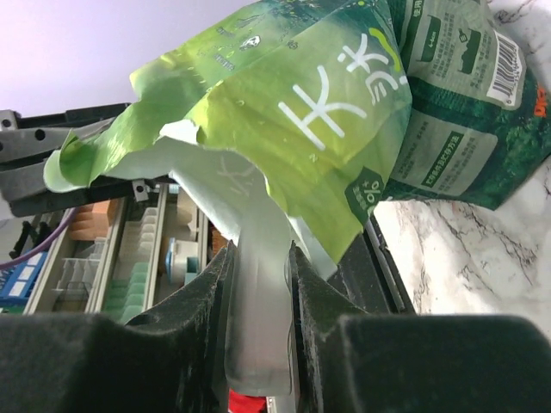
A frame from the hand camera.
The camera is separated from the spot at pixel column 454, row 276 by 249 mm.
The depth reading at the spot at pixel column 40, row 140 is 230 mm.
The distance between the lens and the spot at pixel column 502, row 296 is 209 mm.
